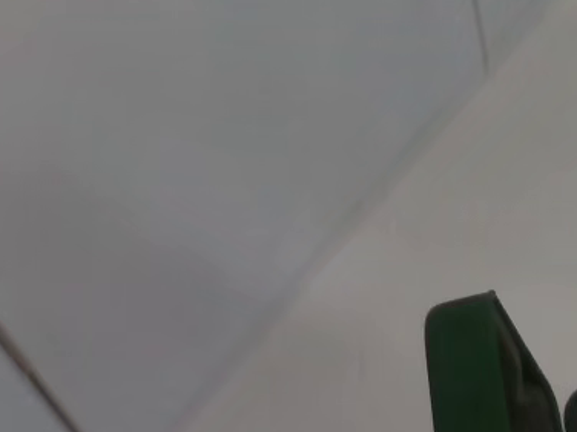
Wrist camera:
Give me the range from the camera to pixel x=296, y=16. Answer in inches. 19.6 inches
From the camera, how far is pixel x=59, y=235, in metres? 0.412 metres
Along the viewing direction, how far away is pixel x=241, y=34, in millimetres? 468 millimetres
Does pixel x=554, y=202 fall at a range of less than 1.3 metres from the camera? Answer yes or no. yes
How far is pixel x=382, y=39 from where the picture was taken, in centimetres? 56.7 centimetres
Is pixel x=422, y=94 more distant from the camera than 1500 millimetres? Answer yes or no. no
